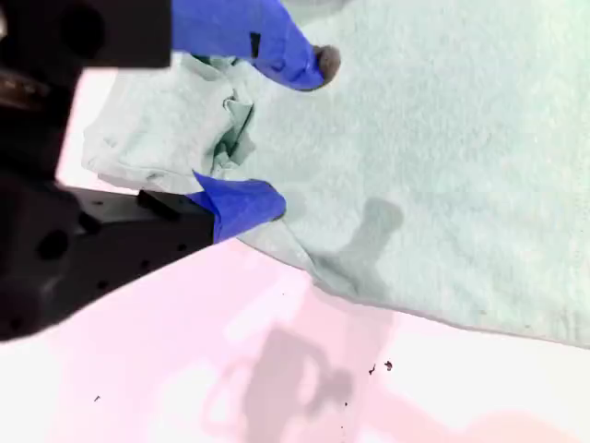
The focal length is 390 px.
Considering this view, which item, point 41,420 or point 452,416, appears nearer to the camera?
point 452,416

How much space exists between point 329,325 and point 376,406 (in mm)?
34

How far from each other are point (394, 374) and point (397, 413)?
0.014 meters

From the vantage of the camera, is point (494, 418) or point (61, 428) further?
point (61, 428)

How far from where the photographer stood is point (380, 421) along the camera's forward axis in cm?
14.3

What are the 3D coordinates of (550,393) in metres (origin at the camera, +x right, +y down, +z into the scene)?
(0.069, 0.058, 0.119)

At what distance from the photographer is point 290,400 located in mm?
162

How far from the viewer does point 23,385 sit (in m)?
0.270

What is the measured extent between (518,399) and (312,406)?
74mm

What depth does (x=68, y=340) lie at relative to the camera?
0.250 meters

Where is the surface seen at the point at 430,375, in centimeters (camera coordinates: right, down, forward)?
(3.9, 6.0, 13.6)

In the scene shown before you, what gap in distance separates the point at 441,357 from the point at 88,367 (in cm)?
20.5

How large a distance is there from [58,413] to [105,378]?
0.052 metres

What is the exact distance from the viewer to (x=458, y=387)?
5.18 inches

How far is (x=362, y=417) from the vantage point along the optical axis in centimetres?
14.6

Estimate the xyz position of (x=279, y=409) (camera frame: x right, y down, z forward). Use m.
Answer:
(-0.015, 0.088, 0.164)

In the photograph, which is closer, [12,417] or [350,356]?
[350,356]

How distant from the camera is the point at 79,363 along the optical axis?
0.241 metres

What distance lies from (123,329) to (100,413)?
2.06 inches

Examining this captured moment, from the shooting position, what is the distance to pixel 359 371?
14.9cm

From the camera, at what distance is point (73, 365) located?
0.800 ft
